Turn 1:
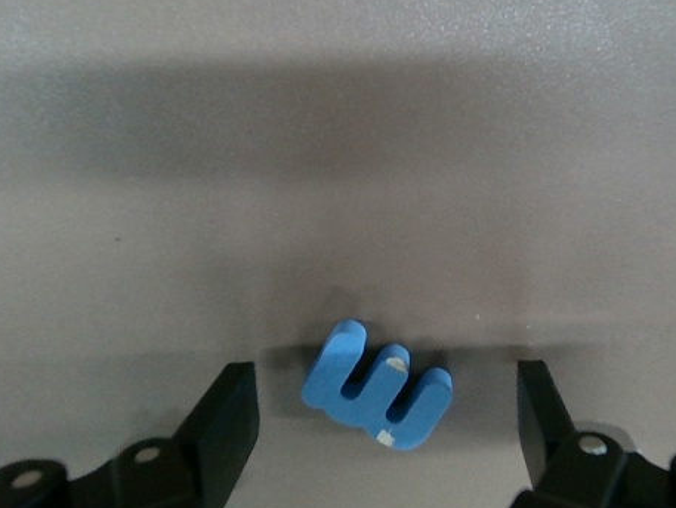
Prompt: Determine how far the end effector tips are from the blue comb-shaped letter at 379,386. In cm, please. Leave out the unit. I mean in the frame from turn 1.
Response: 1.7

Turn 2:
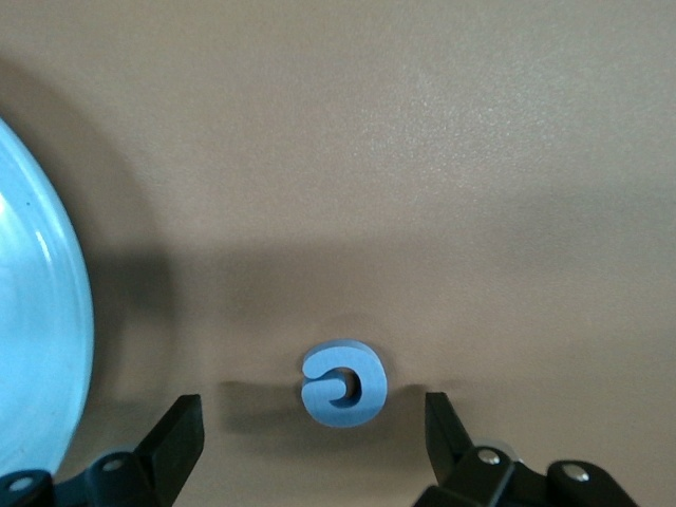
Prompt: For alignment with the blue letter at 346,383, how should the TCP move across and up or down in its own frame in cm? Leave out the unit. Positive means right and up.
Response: 1.3, 1.4

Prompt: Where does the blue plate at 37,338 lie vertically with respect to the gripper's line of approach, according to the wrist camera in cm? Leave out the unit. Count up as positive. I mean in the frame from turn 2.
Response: 3.1

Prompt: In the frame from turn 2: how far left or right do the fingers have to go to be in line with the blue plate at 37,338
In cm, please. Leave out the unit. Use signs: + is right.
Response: -9.9

